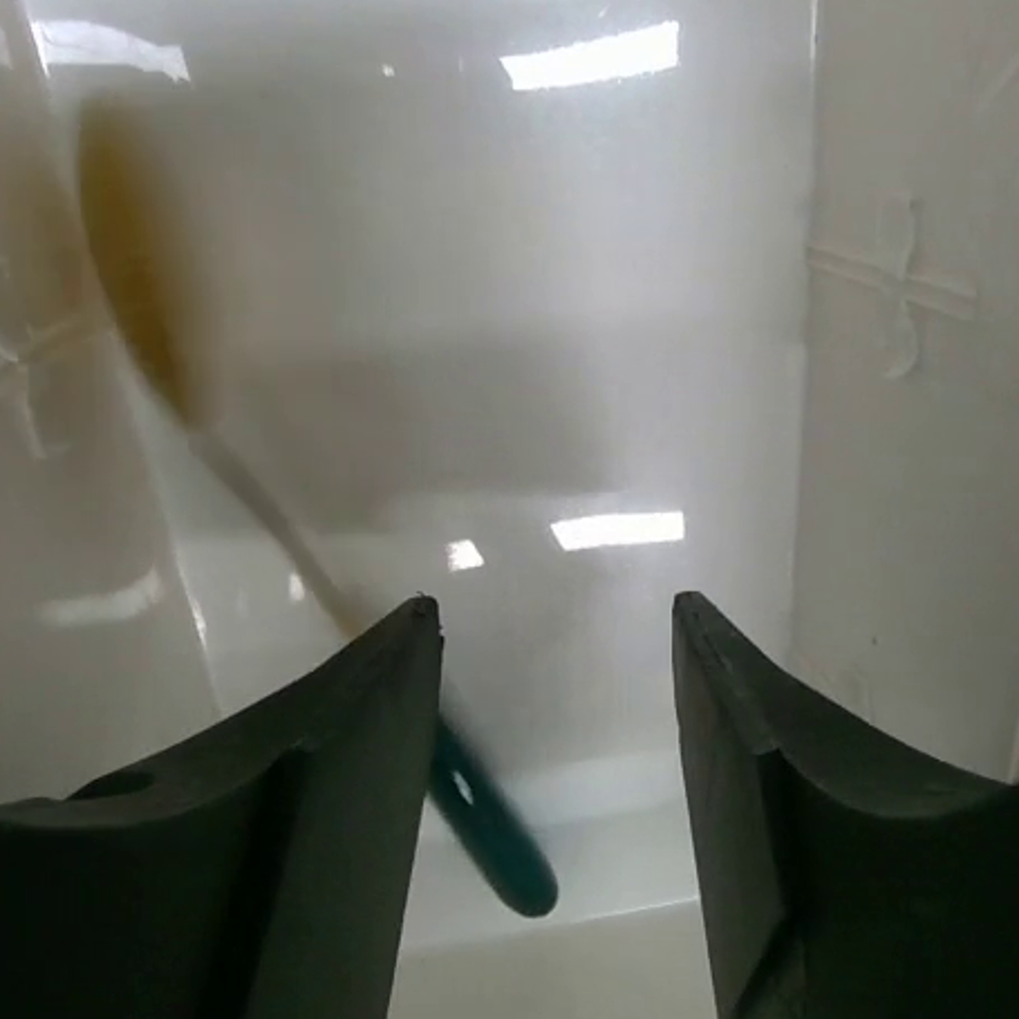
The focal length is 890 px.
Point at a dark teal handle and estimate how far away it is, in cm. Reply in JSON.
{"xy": [505, 852], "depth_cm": 20.3}
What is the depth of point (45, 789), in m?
0.111
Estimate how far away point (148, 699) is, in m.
0.146
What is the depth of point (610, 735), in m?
0.196
